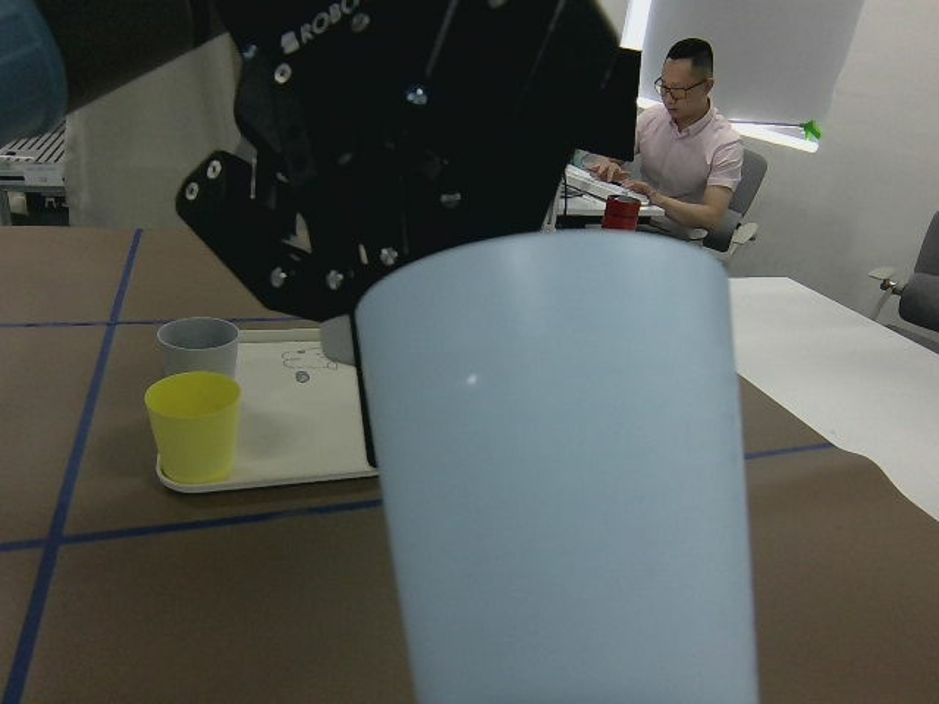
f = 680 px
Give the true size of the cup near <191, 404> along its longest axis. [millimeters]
Best guess, 99 millimeters.
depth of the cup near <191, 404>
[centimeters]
About 61.5 centimeters from the camera.
